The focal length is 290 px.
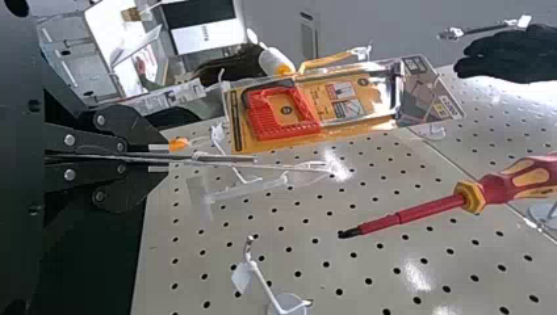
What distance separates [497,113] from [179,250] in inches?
20.05

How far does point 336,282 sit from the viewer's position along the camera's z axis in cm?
26.1

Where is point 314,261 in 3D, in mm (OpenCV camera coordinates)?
(31, 104, 280)

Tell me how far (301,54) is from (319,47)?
567 mm

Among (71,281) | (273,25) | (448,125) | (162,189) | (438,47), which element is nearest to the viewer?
(71,281)

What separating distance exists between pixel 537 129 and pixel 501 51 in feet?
0.429

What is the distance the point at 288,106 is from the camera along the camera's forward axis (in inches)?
13.83

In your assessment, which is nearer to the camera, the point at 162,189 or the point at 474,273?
the point at 474,273

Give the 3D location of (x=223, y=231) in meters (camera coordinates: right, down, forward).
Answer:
(-0.067, 0.086, 0.323)

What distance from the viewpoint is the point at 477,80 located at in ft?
1.824

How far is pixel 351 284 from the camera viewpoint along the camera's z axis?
0.258 metres

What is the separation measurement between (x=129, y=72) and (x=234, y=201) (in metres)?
1.424

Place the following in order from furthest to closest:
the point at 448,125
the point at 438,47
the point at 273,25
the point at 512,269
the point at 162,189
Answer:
1. the point at 273,25
2. the point at 438,47
3. the point at 448,125
4. the point at 162,189
5. the point at 512,269

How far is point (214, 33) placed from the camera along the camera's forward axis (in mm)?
4429

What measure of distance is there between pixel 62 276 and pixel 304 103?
0.328 meters

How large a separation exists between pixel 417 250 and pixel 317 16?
4097 mm

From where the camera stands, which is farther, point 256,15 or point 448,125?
point 256,15

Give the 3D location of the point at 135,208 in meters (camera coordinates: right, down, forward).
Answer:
(-0.196, 0.069, 0.378)

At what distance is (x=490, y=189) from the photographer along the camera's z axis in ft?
0.677

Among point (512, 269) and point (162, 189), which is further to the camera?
point (162, 189)

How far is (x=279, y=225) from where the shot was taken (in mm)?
321

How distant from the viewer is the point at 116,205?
124 mm

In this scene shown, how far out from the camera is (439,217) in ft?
1.000
